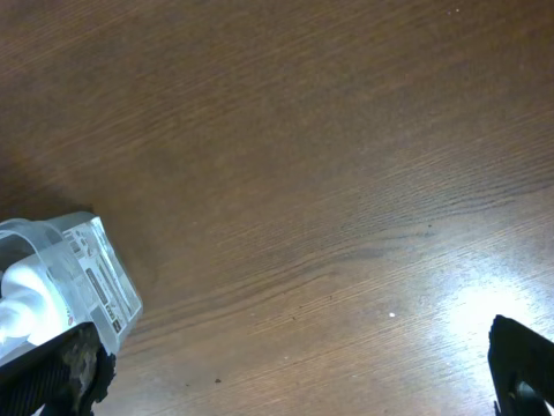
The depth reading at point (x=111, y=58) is 0.317 m.
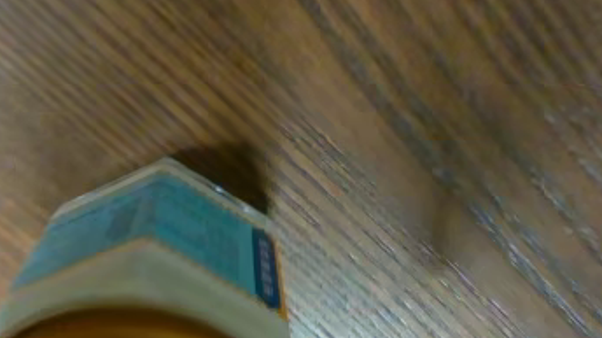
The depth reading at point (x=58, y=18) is 0.089 m.
